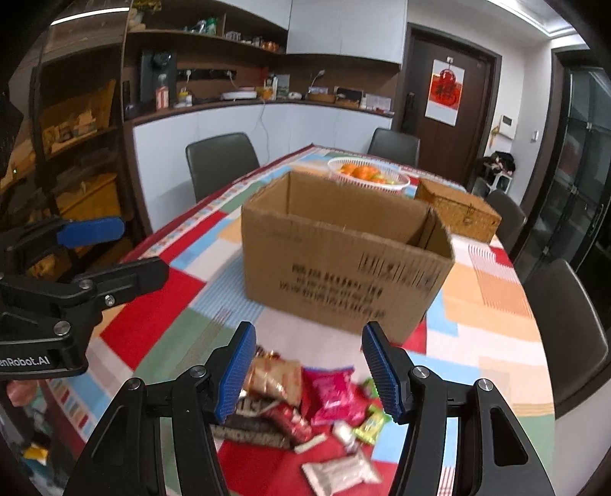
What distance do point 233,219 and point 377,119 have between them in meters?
1.76

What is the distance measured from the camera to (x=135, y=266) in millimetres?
92

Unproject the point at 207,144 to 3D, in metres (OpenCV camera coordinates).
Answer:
(-0.411, -0.482, 0.809)

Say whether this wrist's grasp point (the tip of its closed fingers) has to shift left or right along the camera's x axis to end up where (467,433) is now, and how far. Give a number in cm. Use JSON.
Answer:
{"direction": "right", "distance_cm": 5.4}

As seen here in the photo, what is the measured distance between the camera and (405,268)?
214 millimetres

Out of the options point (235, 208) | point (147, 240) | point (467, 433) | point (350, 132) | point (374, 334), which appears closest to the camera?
point (467, 433)

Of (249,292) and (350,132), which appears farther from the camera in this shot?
(350,132)

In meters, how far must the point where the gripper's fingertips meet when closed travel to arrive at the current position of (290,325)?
0.19

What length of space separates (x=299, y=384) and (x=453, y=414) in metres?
0.18

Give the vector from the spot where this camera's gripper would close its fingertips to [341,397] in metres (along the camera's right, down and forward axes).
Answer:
(0.031, 0.100, 0.079)

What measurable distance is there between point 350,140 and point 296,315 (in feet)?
6.37

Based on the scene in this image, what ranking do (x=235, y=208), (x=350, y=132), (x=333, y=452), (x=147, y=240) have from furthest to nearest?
(x=350, y=132) → (x=235, y=208) → (x=147, y=240) → (x=333, y=452)

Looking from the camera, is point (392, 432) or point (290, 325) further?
point (290, 325)

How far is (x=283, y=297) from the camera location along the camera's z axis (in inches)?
11.74

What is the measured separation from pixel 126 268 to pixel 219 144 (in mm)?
962

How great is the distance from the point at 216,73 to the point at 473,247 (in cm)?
194.6

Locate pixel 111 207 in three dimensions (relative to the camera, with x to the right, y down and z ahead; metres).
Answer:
(-0.933, -0.260, 0.797)

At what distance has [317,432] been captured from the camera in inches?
7.86

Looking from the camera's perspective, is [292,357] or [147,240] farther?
[147,240]

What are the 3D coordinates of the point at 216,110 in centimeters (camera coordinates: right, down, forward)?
(-50.7, -83.8, 102.5)

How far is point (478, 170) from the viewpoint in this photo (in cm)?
174.9

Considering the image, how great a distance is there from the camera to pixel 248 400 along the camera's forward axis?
0.682 feet

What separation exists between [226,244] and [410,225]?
1.072ft

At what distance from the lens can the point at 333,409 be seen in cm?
20.1

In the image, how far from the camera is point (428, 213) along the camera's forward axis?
30.8cm

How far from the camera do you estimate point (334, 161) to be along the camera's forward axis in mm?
705

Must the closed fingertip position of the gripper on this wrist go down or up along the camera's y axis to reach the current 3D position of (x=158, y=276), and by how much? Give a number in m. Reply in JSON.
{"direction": "up", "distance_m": 0.029}
